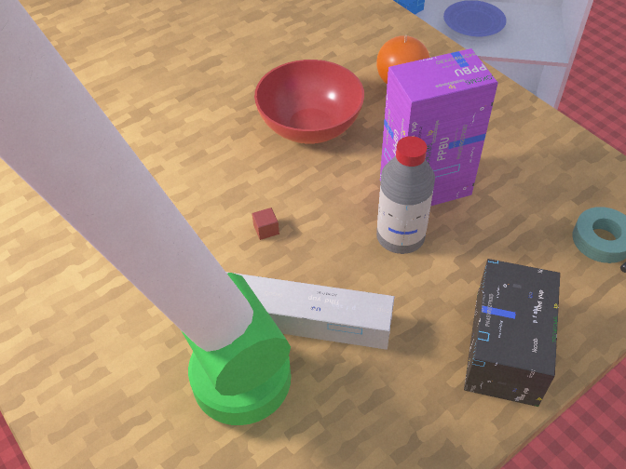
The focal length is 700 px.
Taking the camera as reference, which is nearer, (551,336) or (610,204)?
(551,336)

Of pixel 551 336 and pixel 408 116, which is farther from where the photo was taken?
pixel 408 116

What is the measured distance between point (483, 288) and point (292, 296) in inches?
7.45

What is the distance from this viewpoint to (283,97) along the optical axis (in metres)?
0.925

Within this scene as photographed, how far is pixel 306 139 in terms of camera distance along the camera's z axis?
84.8cm

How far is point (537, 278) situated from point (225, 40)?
600 mm

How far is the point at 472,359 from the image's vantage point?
63.5cm

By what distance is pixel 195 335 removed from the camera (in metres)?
0.549

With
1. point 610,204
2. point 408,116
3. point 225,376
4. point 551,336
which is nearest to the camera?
point 225,376

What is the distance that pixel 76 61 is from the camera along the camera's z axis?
1.007 meters

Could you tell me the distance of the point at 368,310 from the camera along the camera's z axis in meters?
0.689

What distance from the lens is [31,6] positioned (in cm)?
109.8

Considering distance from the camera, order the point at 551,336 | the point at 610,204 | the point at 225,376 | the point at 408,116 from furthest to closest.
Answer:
the point at 610,204
the point at 408,116
the point at 551,336
the point at 225,376

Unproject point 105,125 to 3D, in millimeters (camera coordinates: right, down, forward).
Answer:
(-112, -59, 377)

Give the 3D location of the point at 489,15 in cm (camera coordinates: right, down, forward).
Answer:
(48.8, -60.7, 191.1)

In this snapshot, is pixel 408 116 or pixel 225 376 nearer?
pixel 225 376

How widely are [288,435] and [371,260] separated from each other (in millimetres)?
220

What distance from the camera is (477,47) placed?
6.004 ft

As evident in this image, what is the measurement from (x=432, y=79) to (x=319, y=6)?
444 mm

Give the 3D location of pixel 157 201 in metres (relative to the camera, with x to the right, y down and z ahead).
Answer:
(-0.095, -0.020, 0.430)

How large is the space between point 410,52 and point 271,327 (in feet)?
1.561

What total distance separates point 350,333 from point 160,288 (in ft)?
0.870

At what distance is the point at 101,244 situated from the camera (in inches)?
16.76
